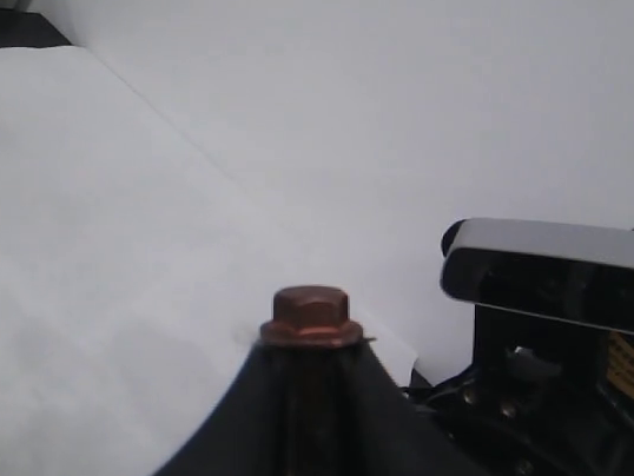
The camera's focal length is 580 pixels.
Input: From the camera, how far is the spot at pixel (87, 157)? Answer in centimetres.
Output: Looks like 56.6 centimeters.
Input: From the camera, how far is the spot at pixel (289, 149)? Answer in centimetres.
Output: Looks like 67.0 centimeters.
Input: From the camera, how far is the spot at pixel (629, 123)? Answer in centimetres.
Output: Looks like 55.6 centimeters.
